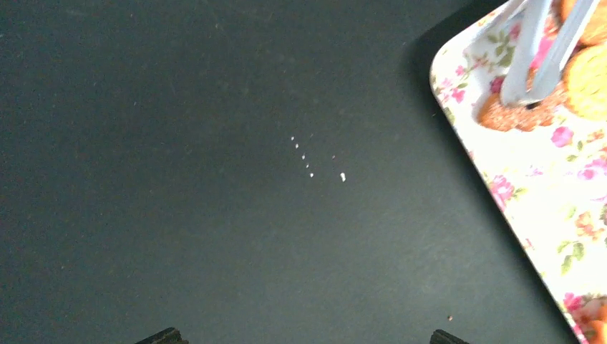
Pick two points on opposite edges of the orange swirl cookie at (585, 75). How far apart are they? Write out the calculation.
True size ≈ 4.3 cm
Endpoints: (585, 48), (585, 117)
Size in pixels = 117 - 48 = 69 px
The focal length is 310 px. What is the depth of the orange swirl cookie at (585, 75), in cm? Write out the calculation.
Distance from the camera = focal length × true size / size in pixels = 310 × 4.3 / 69 = 19.3 cm
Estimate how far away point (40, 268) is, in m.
0.201
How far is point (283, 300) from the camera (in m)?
0.209
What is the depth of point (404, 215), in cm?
20.8
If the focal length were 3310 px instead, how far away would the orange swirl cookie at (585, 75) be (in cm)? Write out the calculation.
Distance from the camera = focal length × true size / size in pixels = 3310 × 4.3 / 69 = 206.3 cm
